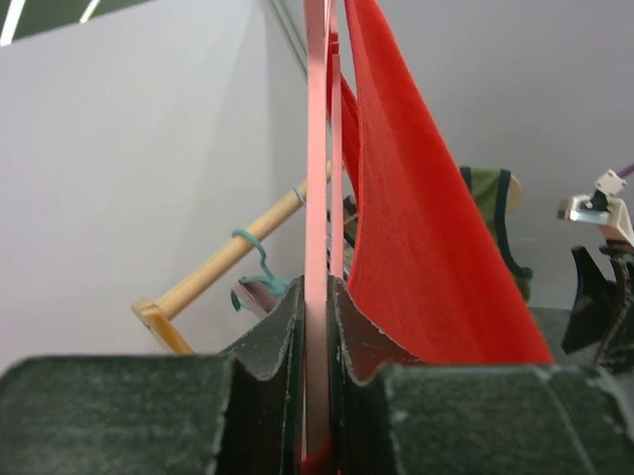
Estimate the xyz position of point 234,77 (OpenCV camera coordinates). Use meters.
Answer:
(-0.170, -0.330, 0.812)

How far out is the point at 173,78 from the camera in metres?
0.725

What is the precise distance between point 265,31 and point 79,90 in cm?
42.2

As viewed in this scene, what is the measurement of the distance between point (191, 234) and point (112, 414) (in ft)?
2.437

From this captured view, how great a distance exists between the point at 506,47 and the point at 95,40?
701mm

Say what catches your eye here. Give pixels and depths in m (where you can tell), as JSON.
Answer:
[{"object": "pink bar", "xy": [317, 196], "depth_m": 0.139}, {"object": "red cloth", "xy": [427, 256]}]

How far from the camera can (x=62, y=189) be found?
605 mm

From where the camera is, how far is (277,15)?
35.02 inches

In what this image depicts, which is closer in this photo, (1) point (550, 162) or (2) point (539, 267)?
(1) point (550, 162)

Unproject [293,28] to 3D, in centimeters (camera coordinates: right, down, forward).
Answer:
(-5.3, -47.8, 89.4)

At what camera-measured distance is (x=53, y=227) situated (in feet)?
1.956

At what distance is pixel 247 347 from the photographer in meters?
0.083

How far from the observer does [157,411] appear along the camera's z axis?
32mm

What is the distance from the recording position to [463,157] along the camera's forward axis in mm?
852

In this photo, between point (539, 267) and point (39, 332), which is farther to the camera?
point (539, 267)

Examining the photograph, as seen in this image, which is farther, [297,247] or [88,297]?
[297,247]

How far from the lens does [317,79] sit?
0.505 ft

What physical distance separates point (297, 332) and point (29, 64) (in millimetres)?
699
